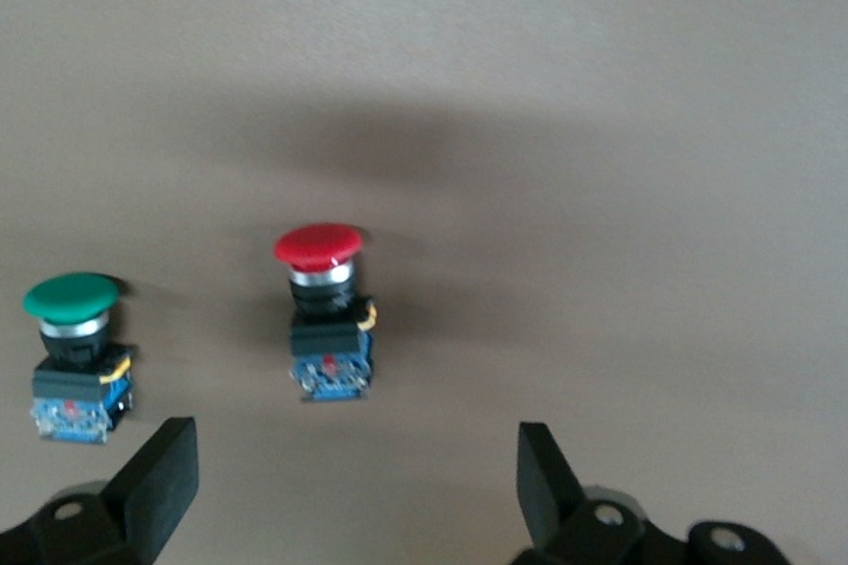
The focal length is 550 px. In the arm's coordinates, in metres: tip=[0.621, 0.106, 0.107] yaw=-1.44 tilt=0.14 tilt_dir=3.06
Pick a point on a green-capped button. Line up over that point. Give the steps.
Green-capped button: pixel (72, 298)
Where the gripper would land: (379, 308)
Gap right in the picture ≈ -0.139 m
Gap up in the picture ≈ 0.011 m
Picture right, in the arm's axes = (cos(yaw), sin(yaw)) = (cos(-1.44), sin(-1.44)) = (0.130, -0.991)
Picture up, in the arm's axes = (-sin(yaw), cos(yaw)) = (0.991, 0.130)
Move = gap right · picture right + gap up · picture up = -0.139 · (0.130, -0.991) + 0.011 · (0.991, 0.130) = (-0.007, 0.139) m
Goal = tip + move = (0.621, 0.106) + (-0.007, 0.139) = (0.614, 0.245) m
Length of the move = √((-0.007)² + 0.139²) = 0.139 m
Already lined up (within 0.02 m)? 0.139 ≥ 0.02, so no
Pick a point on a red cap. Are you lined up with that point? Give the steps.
Red cap: pixel (314, 248)
Where the gripper would land: (379, 308)
Gap right in the picture ≈ -0.026 m
Gap up in the picture ≈ 0.035 m
Picture right, in the arm's axes = (cos(yaw), sin(yaw)) = (cos(-1.44), sin(-1.44)) = (0.130, -0.991)
Picture up, in the arm's axes = (-sin(yaw), cos(yaw)) = (0.991, 0.130)
Move = gap right · picture right + gap up · picture up = -0.026 · (0.130, -0.991) + 0.035 · (0.991, 0.130) = (0.031, 0.030) m
Goal = tip + move = (0.621, 0.106) + (0.031, 0.030) = (0.652, 0.136) m
Length of the move = √(0.031² + 0.030²) = 0.043 m
Lined up (within 0.02 m)? 0.043 ≥ 0.02, so no
